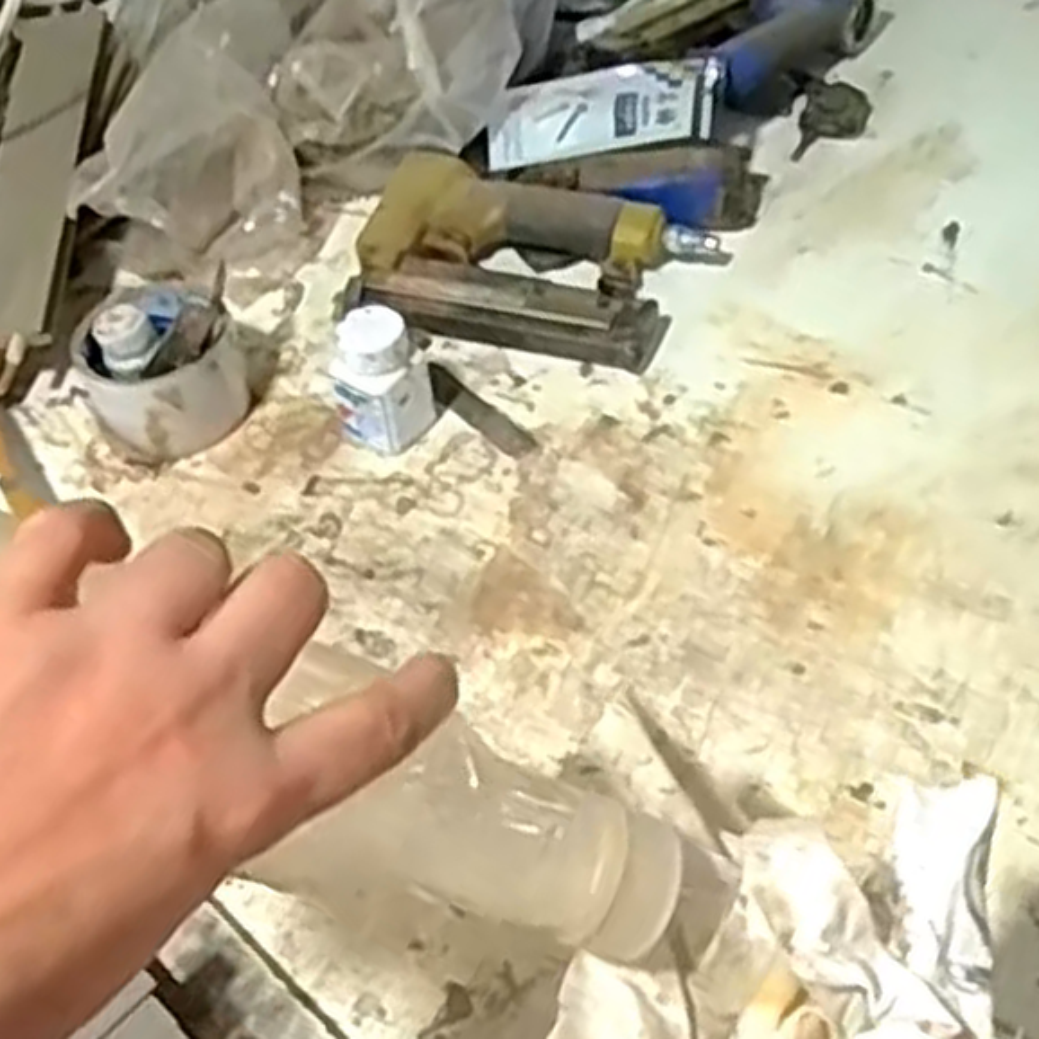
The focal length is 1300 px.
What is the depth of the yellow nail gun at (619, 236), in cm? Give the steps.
Edge pixels: (387, 182), (726, 263)
Real span ≈ 20.0 cm
Span in the image = √((726 - 387)² + (263 - 182)²) = 349 px
Depth = focal length · real span / span in the image = 1300 · 20.0 / 349 = 74.5 cm
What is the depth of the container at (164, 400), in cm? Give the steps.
Edge pixels: (71, 373), (248, 373)
Real span ≈ 9.5 cm
Span in the image = 248 - 71 = 177 px
Depth = focal length · real span / span in the image = 1300 · 9.5 / 177 = 69.8 cm
